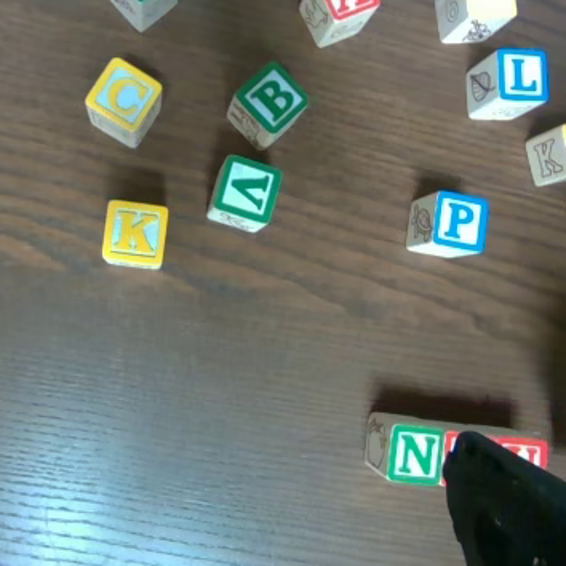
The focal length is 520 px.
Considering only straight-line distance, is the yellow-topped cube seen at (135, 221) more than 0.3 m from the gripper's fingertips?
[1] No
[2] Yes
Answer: [1] No
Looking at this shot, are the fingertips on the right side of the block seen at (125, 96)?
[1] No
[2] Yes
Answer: [2] Yes
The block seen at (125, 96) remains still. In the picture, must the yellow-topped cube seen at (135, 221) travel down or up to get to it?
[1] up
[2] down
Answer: [1] up
